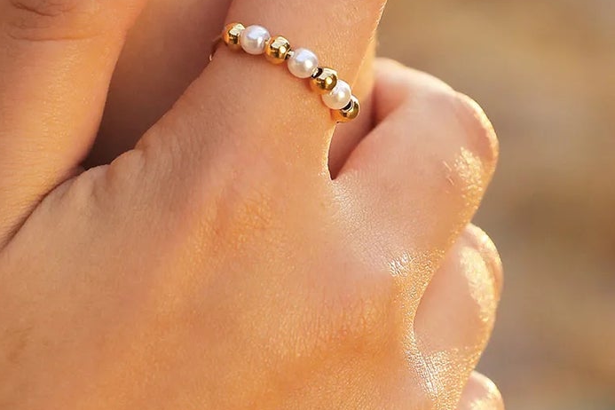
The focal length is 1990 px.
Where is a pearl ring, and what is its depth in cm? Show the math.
Pixel: (295, 66)
Edges: (229, 25), (361, 107)
Span in pixels = sqrt((361 - 229)^2 + (107 - 25)^2) = 155 px
True span ≈ 2.1 cm
Depth = focal length * true span / span in pixels = 1990 * 2.1 / 155 = 27.0 cm
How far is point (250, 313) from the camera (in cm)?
26.4
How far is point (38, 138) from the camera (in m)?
0.267
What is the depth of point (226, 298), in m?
0.264
